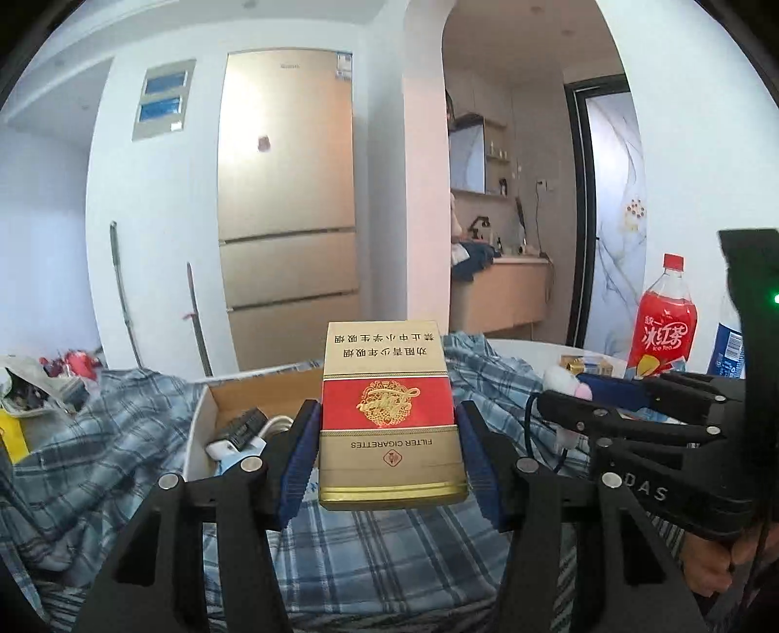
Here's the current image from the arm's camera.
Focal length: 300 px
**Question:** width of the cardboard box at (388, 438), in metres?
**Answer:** About 0.052 m.

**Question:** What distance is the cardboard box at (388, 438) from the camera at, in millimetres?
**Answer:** It's about 109 mm away.

